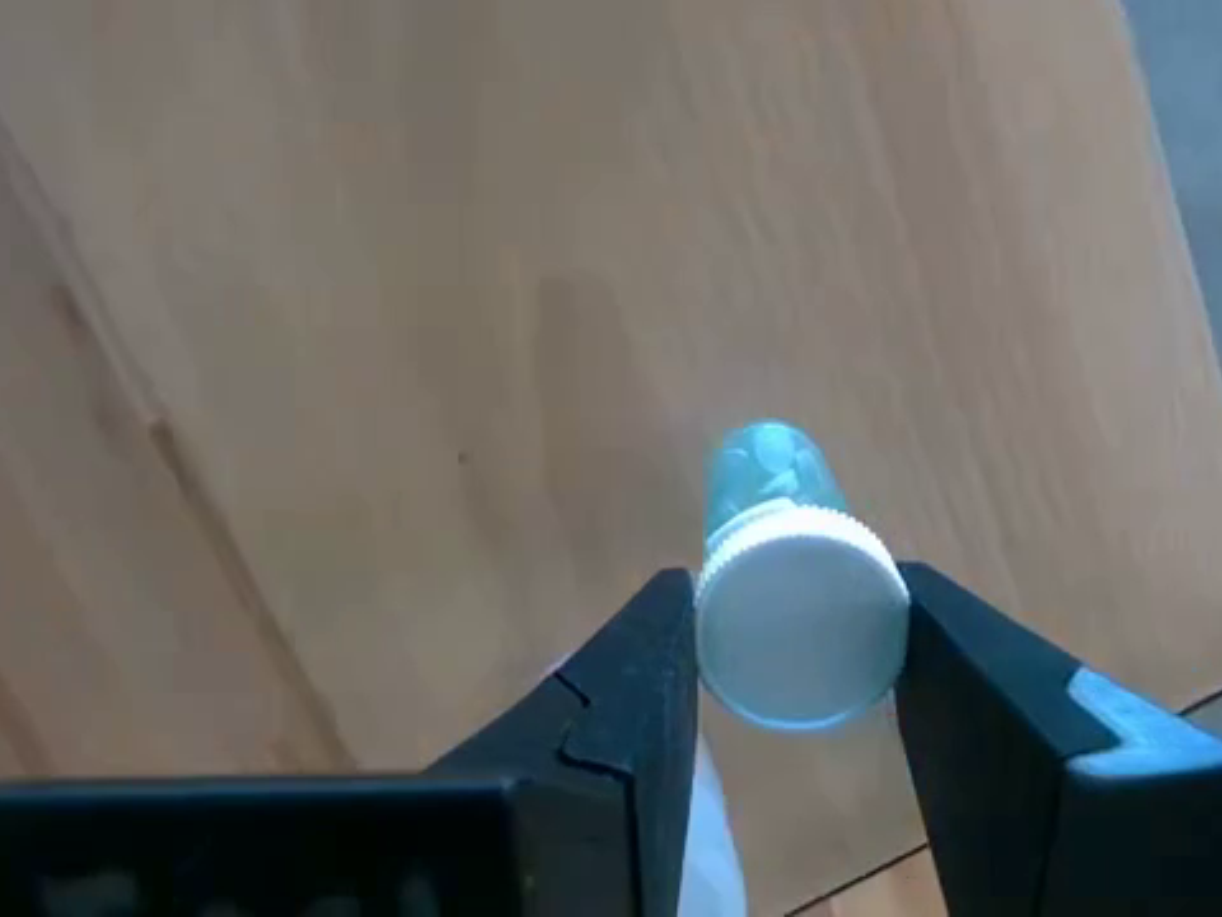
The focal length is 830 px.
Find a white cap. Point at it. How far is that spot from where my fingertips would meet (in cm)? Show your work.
Where the fingertips would meet: at (797, 603), depth ≈ 10.9 cm
White cap: at (798, 612), depth ≈ 9.4 cm
Ahead = object depth - fingertip depth = 9.4 - 10.9 = -1.5 cm
Right of the fingertips ≈ -0.1 cm
Down from the fingertips ≈ -0.1 cm
Total distance = √(ahead² + right² + down²) = √((-1.5)² + (-0.1)² + (-0.1)²) = 1.5 cm
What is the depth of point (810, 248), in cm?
15.8
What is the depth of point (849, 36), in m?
0.153
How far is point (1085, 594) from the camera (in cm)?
18.1
